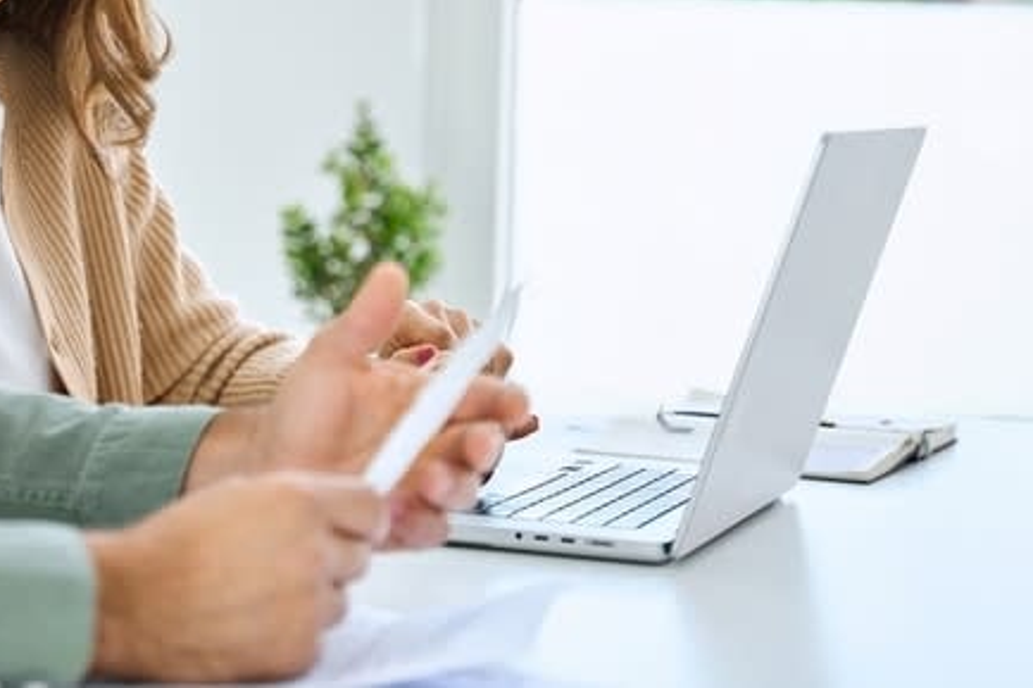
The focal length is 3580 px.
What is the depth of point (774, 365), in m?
1.887
